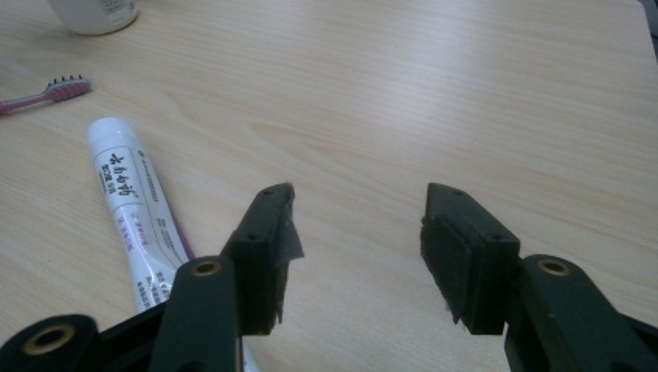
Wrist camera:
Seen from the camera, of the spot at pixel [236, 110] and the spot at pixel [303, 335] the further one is the spot at pixel [236, 110].
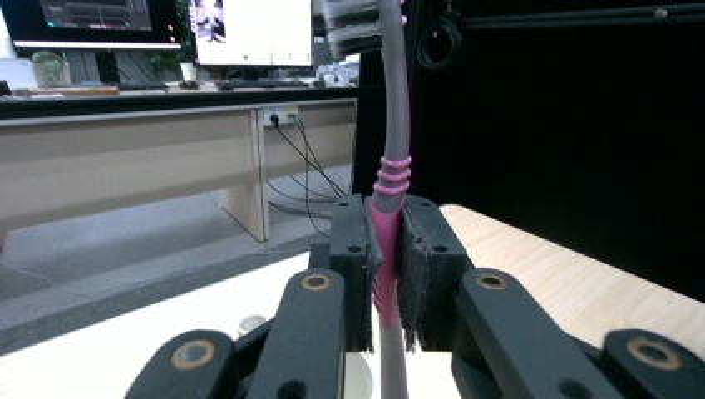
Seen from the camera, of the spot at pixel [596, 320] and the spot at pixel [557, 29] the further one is the spot at pixel [557, 29].
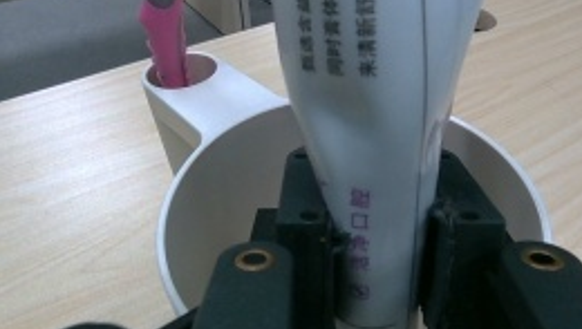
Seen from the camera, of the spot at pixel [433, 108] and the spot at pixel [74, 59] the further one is the spot at pixel [74, 59].
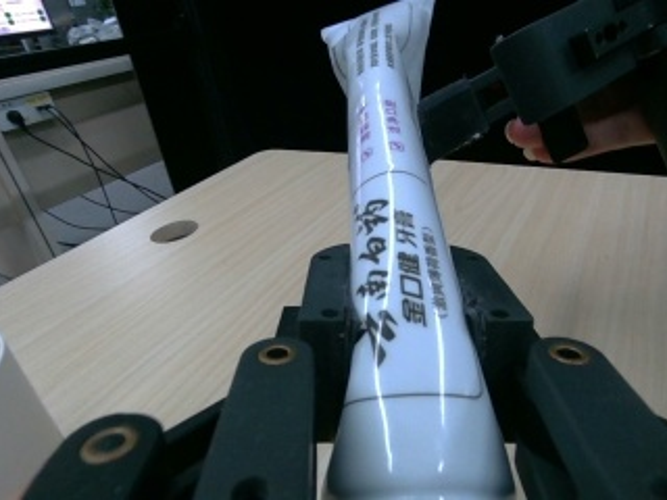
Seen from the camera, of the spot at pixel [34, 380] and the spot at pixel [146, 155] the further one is the spot at pixel [146, 155].
